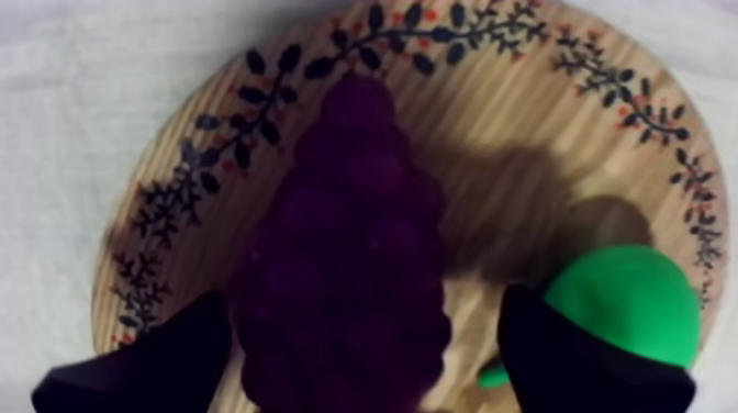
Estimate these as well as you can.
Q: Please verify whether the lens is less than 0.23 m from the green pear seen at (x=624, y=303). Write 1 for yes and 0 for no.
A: 1
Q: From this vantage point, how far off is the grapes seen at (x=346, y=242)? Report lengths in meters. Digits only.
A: 0.099
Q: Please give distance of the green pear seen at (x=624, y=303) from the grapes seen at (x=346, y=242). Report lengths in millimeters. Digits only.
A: 90
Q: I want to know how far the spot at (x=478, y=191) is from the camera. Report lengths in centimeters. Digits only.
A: 14.0
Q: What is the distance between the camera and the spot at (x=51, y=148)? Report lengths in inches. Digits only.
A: 4.6
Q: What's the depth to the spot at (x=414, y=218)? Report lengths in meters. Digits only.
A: 0.101
